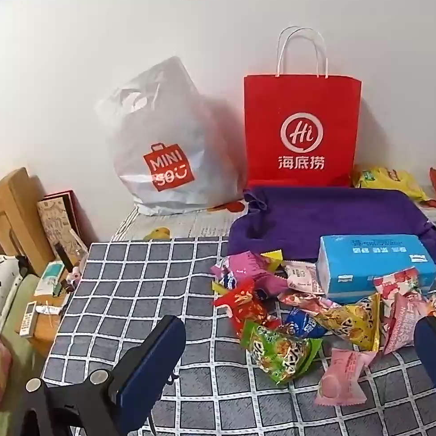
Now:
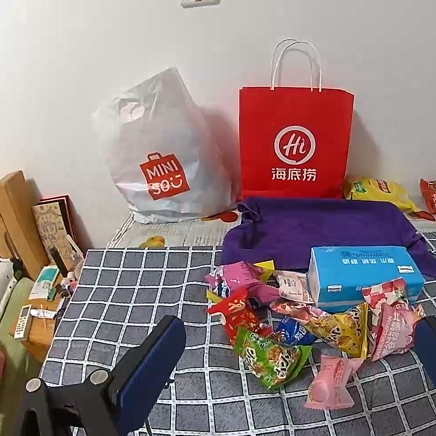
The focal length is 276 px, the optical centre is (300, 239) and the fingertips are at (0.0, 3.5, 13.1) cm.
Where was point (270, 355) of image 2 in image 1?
[278, 349]
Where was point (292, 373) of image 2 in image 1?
[302, 368]
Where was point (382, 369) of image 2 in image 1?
[395, 363]
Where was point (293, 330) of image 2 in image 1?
[303, 322]
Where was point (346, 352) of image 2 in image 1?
[357, 345]
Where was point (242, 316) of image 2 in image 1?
[249, 308]
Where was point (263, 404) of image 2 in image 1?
[272, 400]
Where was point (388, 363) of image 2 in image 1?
[401, 356]
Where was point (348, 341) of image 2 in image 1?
[359, 333]
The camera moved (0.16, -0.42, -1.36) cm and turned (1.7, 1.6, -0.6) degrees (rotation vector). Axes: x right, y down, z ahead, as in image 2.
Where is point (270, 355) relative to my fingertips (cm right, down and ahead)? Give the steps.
Match in image 1: (278, 349)
Lens distortion: small
With the camera's turn undone = (278, 349) rotated by (-1.7, -1.6, 0.6) degrees = (269, 359)
Shift in y = 359 − 355 = 4 px, too small to triangulate
Estimated depth ≈ 26.4 cm
Right of the camera ≈ -3.1 cm
Down from the camera ≈ 11.9 cm
Offset = (right, down, depth) − fingertips = (-3.1, 11.9, 26.4) − (0.0, 3.5, 13.1) = (-3.1, 8.4, 13.3) cm
Would the fingertips close on that exact spot? no
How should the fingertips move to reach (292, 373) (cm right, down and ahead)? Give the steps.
Match in image 1: (302, 368)
Lens distortion: too large to triangulate
Estimated depth ≈ 26.7 cm
Right of the camera ≈ -0.8 cm
Down from the camera ≈ 14.2 cm
Offset = (right, down, depth) − fingertips = (-0.8, 14.2, 26.7) − (0.0, 3.5, 13.1) = (-0.8, 10.7, 13.6) cm
Would the fingertips close on that exact spot? no
